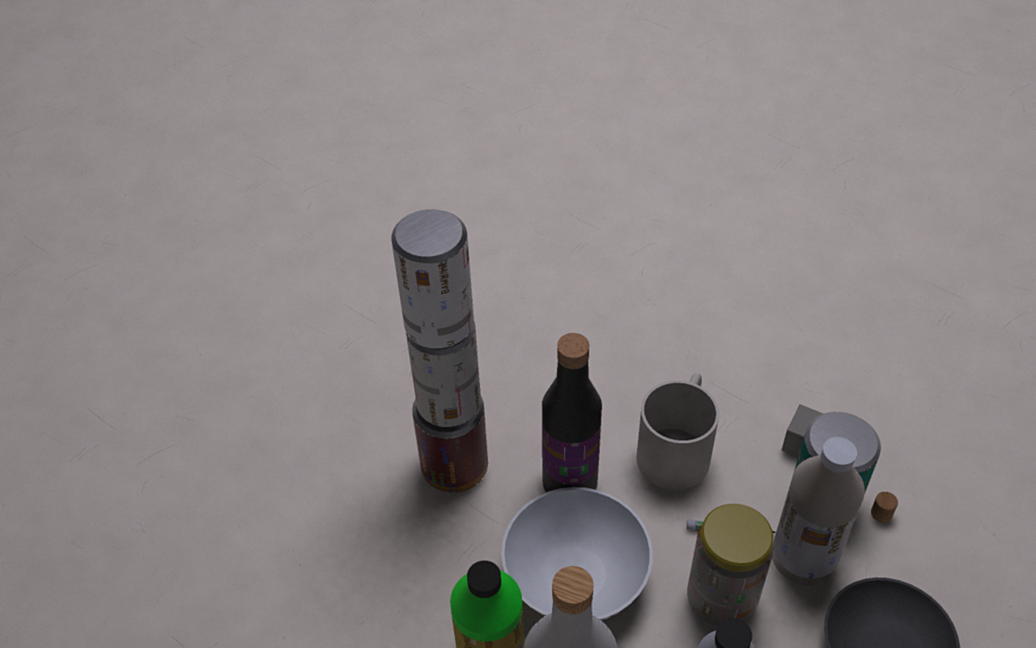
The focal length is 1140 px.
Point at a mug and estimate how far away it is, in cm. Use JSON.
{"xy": [677, 422], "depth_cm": 126.4}
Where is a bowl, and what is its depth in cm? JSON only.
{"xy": [579, 541], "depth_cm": 118.4}
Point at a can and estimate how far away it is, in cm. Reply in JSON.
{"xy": [446, 381], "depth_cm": 109.2}
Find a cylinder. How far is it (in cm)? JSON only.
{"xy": [884, 506], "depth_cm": 117.9}
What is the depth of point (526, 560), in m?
1.160
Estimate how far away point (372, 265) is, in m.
1.455
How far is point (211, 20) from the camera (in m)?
1.811
